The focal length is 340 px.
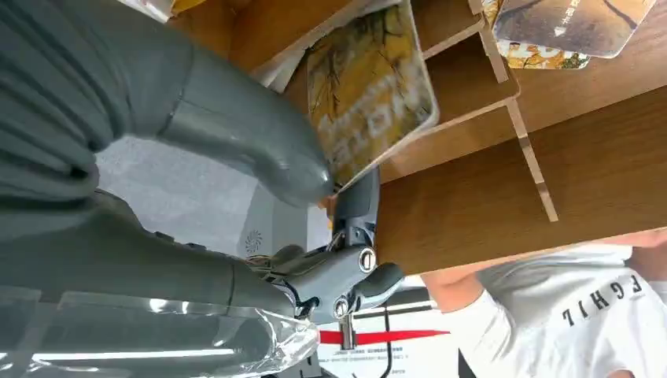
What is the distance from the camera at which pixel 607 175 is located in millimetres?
150

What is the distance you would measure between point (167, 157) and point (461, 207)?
1.77 m

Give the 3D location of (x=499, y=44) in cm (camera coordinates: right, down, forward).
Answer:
(7.1, -6.3, 14.5)

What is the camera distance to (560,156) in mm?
164

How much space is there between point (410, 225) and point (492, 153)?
0.06 metres

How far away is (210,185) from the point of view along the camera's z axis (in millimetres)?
1989

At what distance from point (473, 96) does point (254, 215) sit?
52.47 inches

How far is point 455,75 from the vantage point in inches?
4.93

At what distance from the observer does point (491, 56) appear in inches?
4.31

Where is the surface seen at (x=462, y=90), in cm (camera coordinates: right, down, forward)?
(4.6, -3.6, 12.1)

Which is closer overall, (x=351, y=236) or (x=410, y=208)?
(x=351, y=236)

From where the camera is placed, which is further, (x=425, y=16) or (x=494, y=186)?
(x=494, y=186)

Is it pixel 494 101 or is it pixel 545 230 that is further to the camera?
pixel 545 230

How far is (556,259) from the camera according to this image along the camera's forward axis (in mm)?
685

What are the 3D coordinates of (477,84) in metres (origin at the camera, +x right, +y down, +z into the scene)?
(0.050, -0.037, 0.118)

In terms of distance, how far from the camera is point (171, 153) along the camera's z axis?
5.468 feet

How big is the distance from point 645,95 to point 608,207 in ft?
0.18

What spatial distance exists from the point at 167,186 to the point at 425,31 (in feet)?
6.79

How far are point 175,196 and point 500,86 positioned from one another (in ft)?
7.21

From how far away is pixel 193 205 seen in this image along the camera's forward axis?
7.177ft

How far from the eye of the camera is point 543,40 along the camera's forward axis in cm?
13.9
